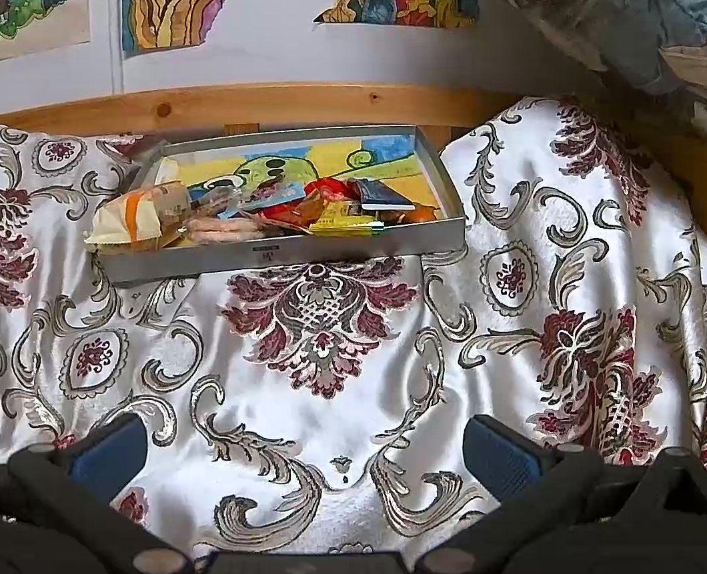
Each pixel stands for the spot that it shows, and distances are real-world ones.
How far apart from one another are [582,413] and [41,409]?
0.392 metres

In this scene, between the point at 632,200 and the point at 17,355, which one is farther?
the point at 632,200

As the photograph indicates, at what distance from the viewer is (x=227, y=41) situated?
0.635 m

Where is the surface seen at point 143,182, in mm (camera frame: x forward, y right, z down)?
(562, -256, -131)

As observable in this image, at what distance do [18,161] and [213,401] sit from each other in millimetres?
384

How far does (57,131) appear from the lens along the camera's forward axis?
0.596 m

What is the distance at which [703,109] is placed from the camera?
361mm

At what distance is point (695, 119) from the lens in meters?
0.391

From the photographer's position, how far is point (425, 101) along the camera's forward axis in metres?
0.627

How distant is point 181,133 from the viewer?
0.622 m

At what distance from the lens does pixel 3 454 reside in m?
0.275

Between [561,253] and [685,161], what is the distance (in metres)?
0.264

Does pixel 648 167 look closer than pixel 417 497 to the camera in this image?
No

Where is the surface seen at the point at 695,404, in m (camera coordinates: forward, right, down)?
(0.243, 0.211, 0.069)

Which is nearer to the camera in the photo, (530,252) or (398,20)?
(530,252)

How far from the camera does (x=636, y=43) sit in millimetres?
369

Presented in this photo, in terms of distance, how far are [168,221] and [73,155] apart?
0.639 ft
